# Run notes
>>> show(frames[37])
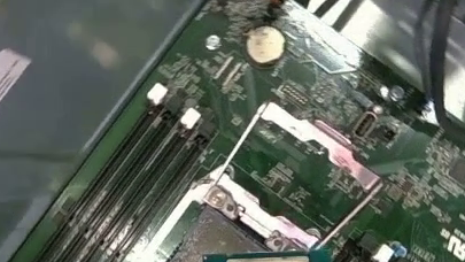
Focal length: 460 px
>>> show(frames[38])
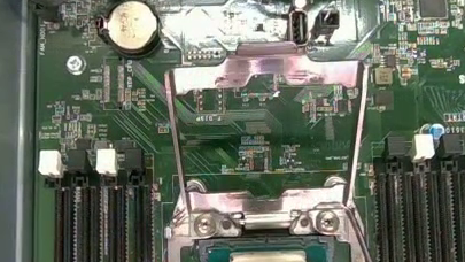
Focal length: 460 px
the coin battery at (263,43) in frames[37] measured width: 0.8 in
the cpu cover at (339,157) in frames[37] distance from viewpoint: 9.3 in
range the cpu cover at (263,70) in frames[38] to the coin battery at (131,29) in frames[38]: 2.1 in
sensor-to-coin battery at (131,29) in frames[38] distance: 7.0 in
